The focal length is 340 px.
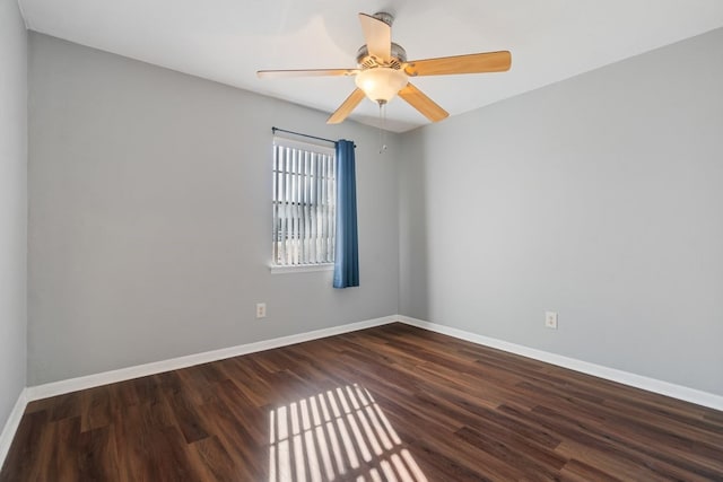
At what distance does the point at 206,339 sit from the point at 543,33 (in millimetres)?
3243

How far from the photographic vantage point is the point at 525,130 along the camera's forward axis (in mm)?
2947

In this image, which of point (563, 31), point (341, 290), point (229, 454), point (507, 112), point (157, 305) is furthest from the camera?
point (341, 290)

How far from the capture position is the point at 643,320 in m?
2.31

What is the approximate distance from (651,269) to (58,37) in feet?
13.7

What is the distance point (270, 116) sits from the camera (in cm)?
310

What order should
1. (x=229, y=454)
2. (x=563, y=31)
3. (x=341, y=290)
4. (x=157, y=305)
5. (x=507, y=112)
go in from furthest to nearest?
(x=341, y=290) → (x=507, y=112) → (x=157, y=305) → (x=563, y=31) → (x=229, y=454)

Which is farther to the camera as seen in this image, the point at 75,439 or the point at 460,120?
the point at 460,120

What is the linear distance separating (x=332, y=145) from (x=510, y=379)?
2674 millimetres

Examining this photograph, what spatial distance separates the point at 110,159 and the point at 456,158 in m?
2.99

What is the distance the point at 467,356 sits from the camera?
2912 mm

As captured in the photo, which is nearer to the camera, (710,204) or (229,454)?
(229,454)

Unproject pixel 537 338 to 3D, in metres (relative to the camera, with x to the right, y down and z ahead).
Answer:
(1.50, 0.83, 2.86)

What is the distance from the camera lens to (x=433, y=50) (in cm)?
228

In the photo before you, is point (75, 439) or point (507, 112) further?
point (507, 112)

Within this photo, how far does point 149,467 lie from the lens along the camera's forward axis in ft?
4.85

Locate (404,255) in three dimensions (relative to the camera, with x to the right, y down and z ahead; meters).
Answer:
(0.53, 0.18, 4.07)

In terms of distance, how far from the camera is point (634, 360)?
2344 mm

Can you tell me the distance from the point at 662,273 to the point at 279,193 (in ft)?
9.86

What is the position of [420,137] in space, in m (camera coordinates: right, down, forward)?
(0.68, -1.19, 3.86)

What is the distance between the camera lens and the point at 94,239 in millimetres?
2268

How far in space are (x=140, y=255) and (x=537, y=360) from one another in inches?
127

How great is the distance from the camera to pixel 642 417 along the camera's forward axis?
1931 mm
